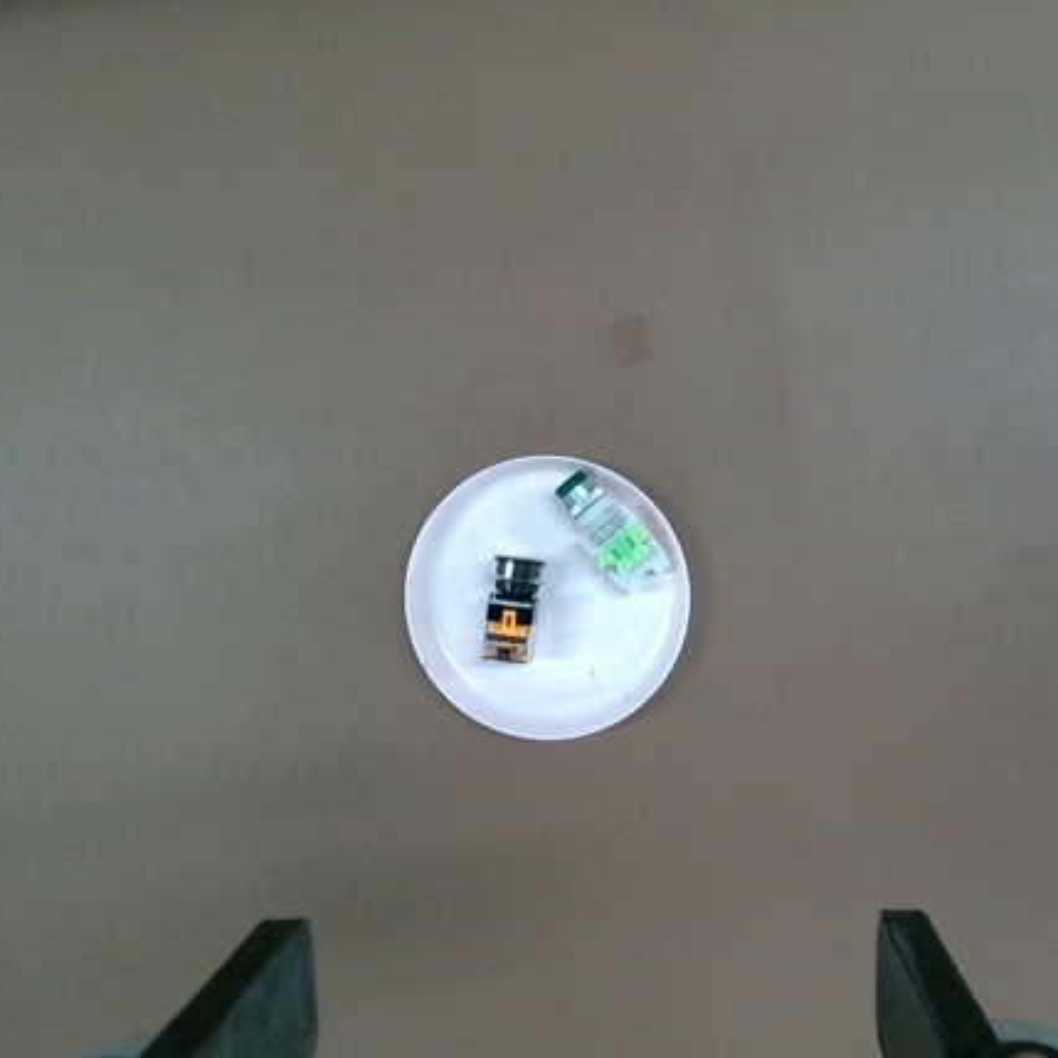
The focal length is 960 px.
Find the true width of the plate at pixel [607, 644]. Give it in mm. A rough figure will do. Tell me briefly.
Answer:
The real-world width of the plate at pixel [607, 644] is close to 185 mm.
